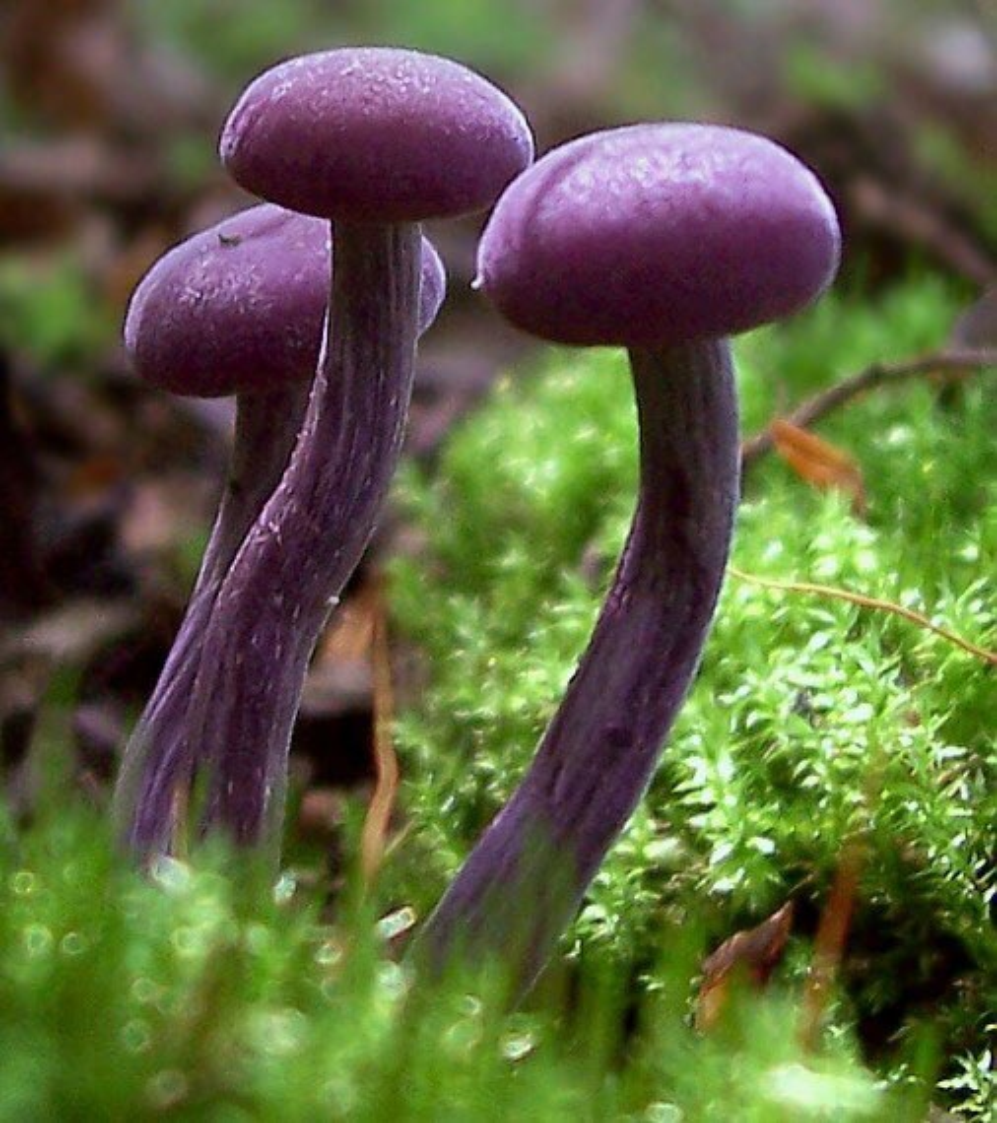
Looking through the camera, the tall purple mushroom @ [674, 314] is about 5.0 inches away.
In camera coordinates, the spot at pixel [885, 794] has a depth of 6.1 inches.
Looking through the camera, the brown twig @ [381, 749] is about 7.3 inches away.
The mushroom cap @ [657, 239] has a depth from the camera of 4.9 inches.
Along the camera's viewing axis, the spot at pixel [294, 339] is 5.8 inches out.
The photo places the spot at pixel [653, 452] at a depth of 5.5 inches.
